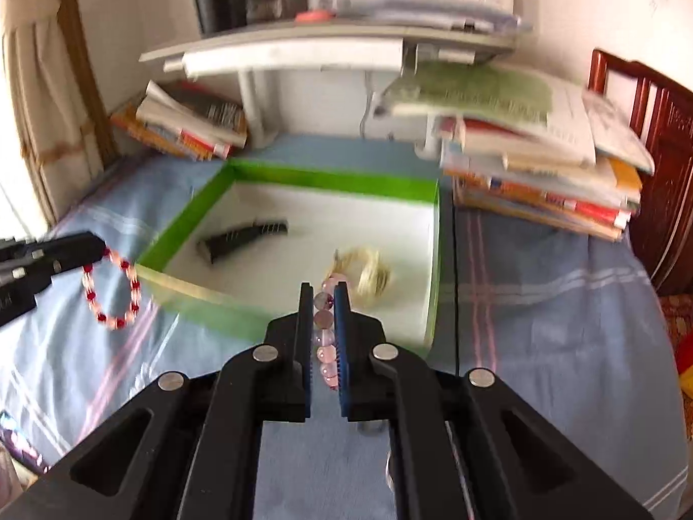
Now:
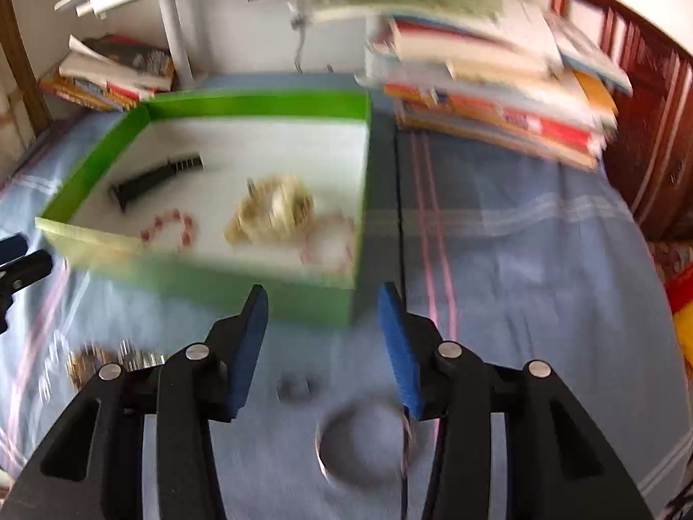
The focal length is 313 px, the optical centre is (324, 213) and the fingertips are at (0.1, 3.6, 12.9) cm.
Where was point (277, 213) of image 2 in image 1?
[363, 284]
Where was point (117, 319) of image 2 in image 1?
[210, 360]
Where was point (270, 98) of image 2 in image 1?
[349, 178]
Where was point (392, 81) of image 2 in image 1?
[455, 168]
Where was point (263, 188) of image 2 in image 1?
[348, 259]
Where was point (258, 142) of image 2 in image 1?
[337, 213]
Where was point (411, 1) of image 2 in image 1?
[477, 103]
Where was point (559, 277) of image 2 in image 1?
[580, 338]
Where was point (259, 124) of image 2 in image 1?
[338, 197]
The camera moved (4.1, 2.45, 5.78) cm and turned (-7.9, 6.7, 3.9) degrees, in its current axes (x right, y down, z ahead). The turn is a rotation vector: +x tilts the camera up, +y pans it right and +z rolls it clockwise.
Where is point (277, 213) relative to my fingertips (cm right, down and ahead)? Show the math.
Match in image 1: (363, 284)
Lens distortion: small
Corrected for the turn = (363, 284) rotated by (7.9, -6.7, -3.9) degrees = (329, 238)
Disparity in x = 329 - 277 = 52 px
Pixels from centre = 329 - 324 = 5 px
Depth = (focal length * move right - pixels from centre * move ahead) / disparity = (313 * 4.1 - 5 * 5.78) / 52 = (1283.3 - 28.9) / 52 = 1254.4 / 52 = 24.1 cm
Right of the camera = (x - centre x) * depth / focal length = (277 - 324) * 24.1 / 313 = -3.6 cm
Down from the camera = (y - centre y) * depth / focal length = (213 - 213) * 24.1 / 313 = 0.0 cm
Offset = (right, down, depth) - fingertips = (-3.6, 0.0, 24.1) - (0.1, 3.6, 12.9) = (-3.7, -3.6, 11.2) cm
Would closing now pinch that exact spot? no
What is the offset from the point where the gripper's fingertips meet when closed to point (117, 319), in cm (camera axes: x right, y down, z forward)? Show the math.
Match in image 1: (210, 360)
Lens distortion: too large to triangulate
Depth by eye: about 20.6 cm
Right of the camera: about -17.2 cm
Down from the camera: about 8.8 cm
Offset = (right, down, depth) - fingertips = (-17.2, 8.8, 20.6) - (0.1, 3.6, 12.9) = (-17.3, 5.2, 7.7) cm
Would closing now pinch that exact spot? no
